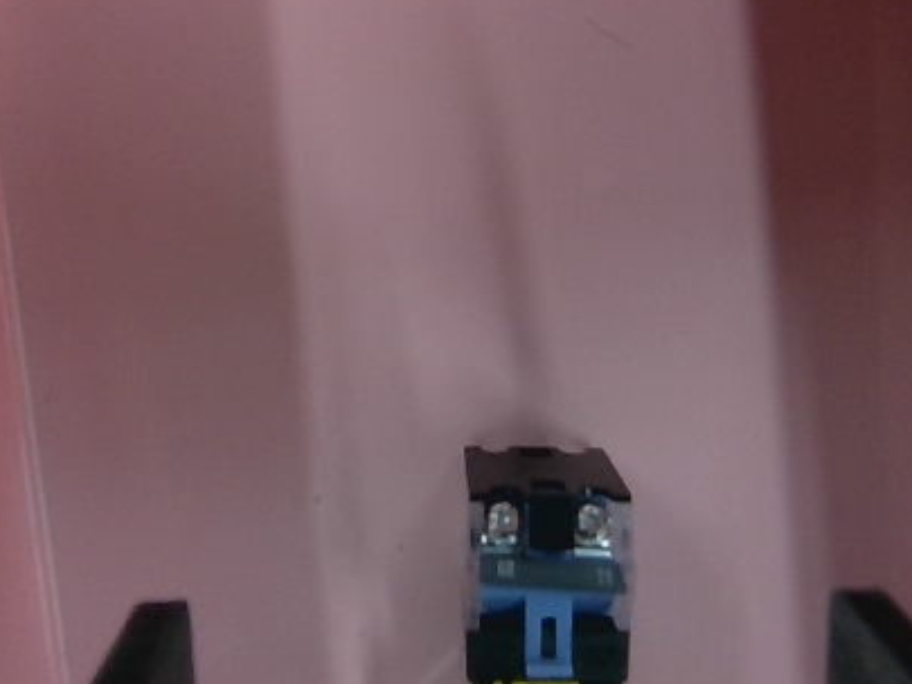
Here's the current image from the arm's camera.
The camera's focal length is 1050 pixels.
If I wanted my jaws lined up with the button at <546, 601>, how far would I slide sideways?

0.9 cm to the right

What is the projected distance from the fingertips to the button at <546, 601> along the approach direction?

around 2.4 cm

